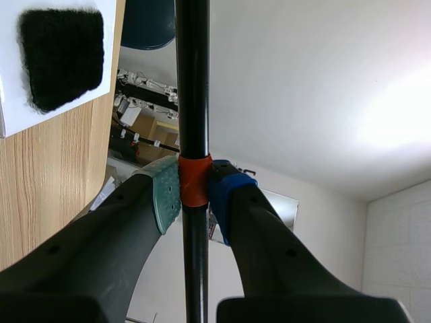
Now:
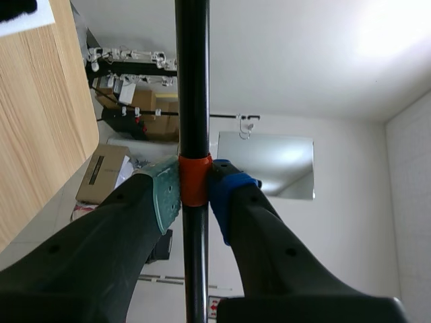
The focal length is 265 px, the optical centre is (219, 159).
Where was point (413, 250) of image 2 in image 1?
out of view
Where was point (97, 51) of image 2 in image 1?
hidden
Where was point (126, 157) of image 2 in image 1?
[111, 178]
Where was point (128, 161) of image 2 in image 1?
[112, 182]
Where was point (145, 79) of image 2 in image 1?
[152, 107]
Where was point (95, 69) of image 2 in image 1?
hidden
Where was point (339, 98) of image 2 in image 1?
[332, 170]
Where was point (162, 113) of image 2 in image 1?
[160, 145]
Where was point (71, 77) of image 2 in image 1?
[97, 125]
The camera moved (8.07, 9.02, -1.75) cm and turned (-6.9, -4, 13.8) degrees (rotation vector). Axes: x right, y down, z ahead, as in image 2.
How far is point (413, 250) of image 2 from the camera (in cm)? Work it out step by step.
In image 1: out of view, so can't triangulate
Depth ≈ 202.1 cm
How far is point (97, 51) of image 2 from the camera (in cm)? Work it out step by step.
In image 1: hidden, so can't triangulate
Depth ≈ 168.4 cm
